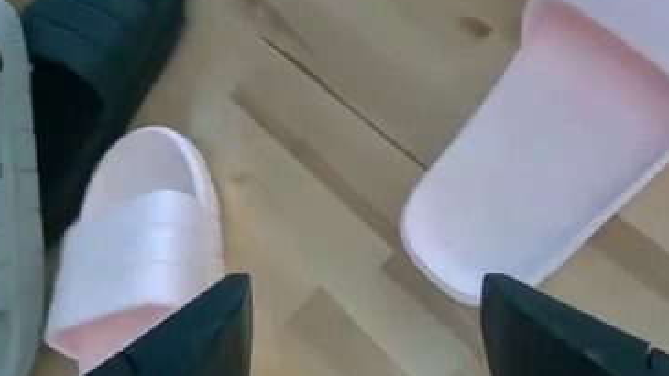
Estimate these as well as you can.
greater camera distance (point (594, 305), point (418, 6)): point (418, 6)
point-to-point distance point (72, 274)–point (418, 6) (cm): 25.8
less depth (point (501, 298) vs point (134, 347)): point (134, 347)
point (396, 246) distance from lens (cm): 33.3
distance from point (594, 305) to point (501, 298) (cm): 22.3
